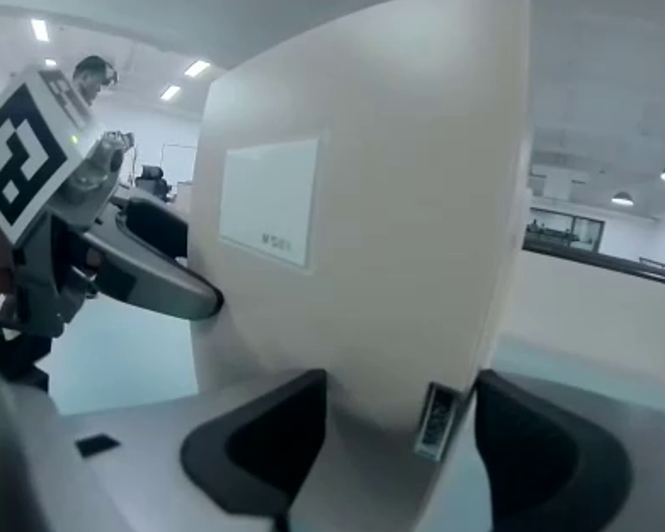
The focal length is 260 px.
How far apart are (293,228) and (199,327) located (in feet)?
0.434

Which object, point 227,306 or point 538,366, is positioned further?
point 538,366

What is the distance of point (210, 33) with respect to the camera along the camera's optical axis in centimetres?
175.2

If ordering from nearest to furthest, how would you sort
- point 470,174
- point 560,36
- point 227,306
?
1. point 470,174
2. point 227,306
3. point 560,36

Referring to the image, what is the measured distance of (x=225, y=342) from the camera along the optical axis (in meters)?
0.182

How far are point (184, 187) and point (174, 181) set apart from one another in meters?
3.789

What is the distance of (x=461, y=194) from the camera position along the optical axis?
0.073 m

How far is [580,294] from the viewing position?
42.2 cm

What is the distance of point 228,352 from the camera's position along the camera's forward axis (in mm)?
181

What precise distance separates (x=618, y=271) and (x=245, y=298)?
0.717 metres

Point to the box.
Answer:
(371, 257)

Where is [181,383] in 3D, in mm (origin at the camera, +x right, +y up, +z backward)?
(-229, -173, -359)

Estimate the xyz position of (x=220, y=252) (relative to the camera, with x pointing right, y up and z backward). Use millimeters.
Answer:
(-78, 9, -178)

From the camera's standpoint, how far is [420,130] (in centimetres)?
7.9

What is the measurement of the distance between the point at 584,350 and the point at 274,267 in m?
0.725

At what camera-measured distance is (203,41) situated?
177.4 centimetres

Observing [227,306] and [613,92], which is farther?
[613,92]

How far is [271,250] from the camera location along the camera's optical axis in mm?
141
